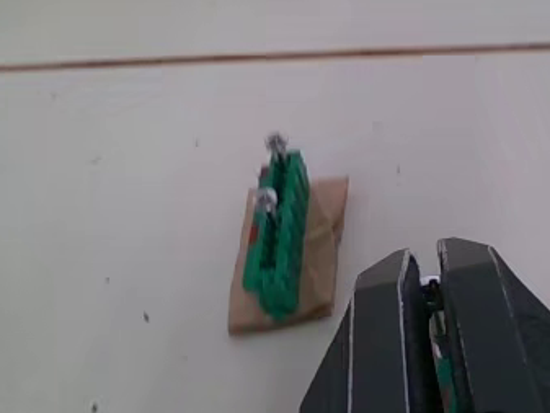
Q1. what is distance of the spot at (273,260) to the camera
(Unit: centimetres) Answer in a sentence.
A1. The spot at (273,260) has a depth from the camera of 14.9 centimetres.

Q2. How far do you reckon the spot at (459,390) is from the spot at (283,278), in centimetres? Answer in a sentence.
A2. Measured in 3D, the distance from the spot at (459,390) to the spot at (283,278) is 8.2 centimetres.

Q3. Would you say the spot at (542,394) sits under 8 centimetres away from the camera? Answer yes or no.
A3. yes

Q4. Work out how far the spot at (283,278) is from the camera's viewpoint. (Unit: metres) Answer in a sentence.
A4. The spot at (283,278) lies at roughly 0.144 metres from the camera.

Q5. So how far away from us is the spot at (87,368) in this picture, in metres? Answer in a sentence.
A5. Along the camera's viewing axis, the spot at (87,368) is 0.147 metres out.

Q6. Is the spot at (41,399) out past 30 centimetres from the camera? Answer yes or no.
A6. no

